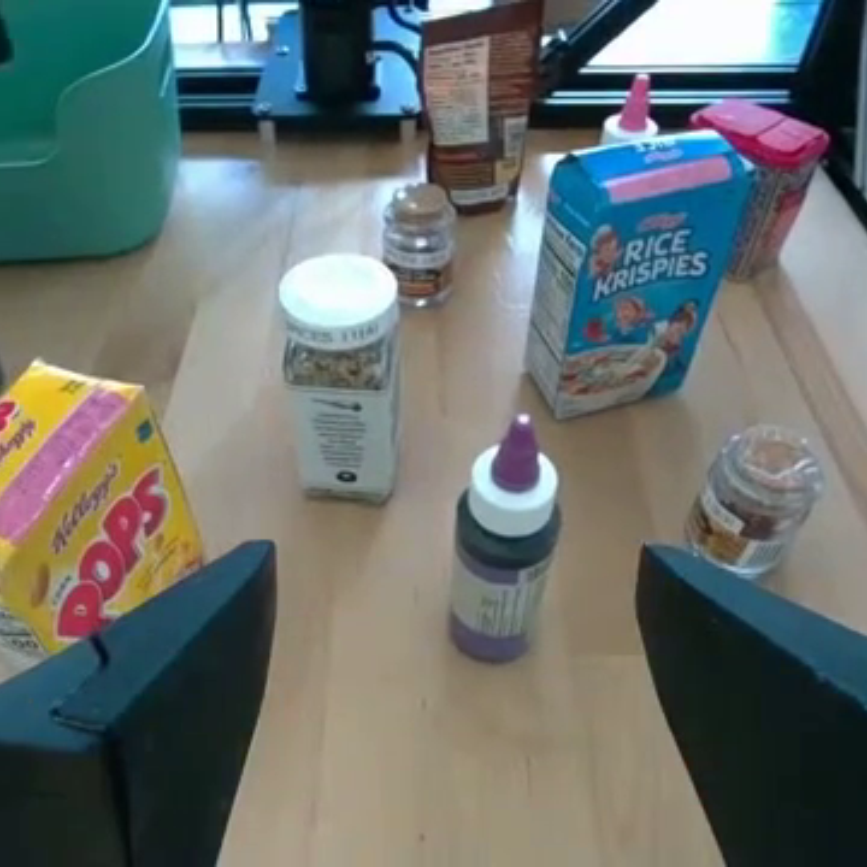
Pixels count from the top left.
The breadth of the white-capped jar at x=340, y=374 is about 45 millimetres.
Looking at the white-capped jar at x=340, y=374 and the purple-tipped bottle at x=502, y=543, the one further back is the white-capped jar.
